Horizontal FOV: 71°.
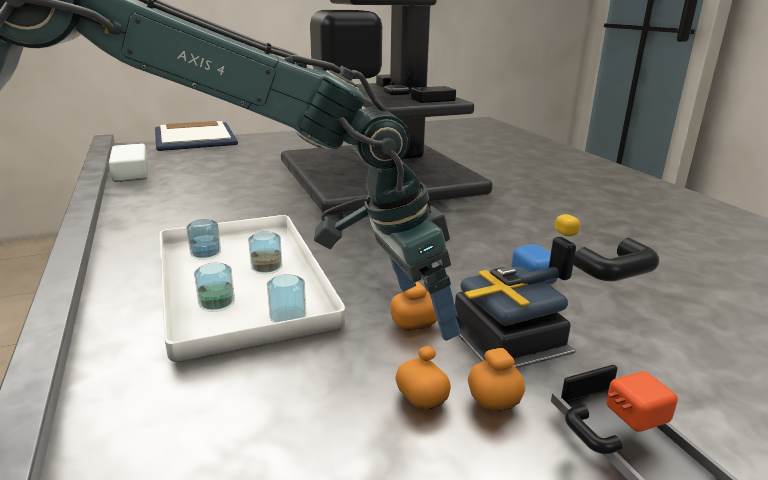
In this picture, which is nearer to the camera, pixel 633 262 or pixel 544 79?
pixel 633 262

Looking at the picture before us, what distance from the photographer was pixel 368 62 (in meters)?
1.176

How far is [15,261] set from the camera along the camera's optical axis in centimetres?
285.4

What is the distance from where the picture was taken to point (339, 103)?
503mm

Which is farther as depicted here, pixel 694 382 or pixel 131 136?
pixel 131 136

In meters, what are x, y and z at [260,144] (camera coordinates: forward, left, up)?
(1.859, 0.423, 0.327)

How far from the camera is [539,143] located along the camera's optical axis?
192.6cm

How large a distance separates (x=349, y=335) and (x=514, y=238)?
498 mm

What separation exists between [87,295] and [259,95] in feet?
2.043

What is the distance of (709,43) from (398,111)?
94.93 inches

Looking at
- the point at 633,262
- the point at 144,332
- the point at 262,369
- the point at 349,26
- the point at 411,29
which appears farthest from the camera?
the point at 411,29

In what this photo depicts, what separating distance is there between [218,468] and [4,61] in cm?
43.8

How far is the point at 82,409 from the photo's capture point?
2.194ft

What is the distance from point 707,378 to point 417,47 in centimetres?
105.3

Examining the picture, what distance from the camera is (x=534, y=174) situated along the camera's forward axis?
158.7cm

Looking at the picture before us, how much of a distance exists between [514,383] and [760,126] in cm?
301.6

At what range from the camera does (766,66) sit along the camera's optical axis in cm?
283.0

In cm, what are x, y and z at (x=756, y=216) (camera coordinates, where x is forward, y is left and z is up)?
(130.1, -89.3, 5.6)

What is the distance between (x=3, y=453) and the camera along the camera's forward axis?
1.853 ft

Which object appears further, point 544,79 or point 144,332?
point 544,79

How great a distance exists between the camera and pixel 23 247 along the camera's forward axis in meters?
3.011

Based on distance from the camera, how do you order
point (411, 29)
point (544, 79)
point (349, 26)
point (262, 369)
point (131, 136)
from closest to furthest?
1. point (262, 369)
2. point (349, 26)
3. point (411, 29)
4. point (131, 136)
5. point (544, 79)

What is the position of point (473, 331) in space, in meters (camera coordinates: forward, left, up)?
(0.817, -0.135, -0.138)
